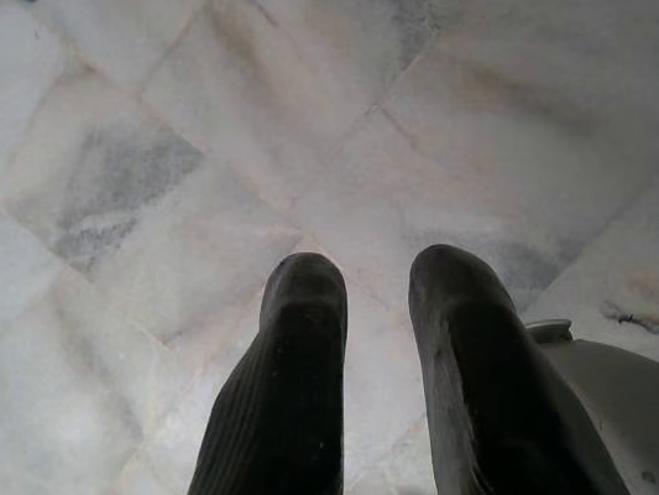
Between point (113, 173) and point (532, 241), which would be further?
point (113, 173)

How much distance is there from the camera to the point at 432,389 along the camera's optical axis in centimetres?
7.8

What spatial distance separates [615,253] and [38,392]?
32.69 inches

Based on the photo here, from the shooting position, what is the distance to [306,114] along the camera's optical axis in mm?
683

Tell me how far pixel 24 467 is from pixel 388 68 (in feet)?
2.582

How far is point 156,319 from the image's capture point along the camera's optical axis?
2.355 feet

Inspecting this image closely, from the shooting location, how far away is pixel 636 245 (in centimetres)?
61.1

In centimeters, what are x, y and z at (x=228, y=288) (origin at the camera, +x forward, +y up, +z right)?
(69.9, -5.8, -14.1)

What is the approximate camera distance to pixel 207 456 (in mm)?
64

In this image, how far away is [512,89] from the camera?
0.639 metres

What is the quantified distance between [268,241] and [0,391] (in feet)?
1.566

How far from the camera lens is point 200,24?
712 mm

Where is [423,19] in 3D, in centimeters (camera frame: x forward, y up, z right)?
(65.9, 30.2, 12.4)

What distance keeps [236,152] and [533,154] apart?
395 mm

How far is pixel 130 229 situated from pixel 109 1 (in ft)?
1.097

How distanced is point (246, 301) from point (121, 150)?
28.6cm

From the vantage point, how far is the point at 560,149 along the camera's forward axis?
628 mm

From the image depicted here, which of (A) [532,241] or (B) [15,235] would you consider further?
(B) [15,235]

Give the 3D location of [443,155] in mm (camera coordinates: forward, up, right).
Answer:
(652, 121, 148)

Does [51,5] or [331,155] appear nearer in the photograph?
[331,155]

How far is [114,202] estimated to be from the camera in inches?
28.79
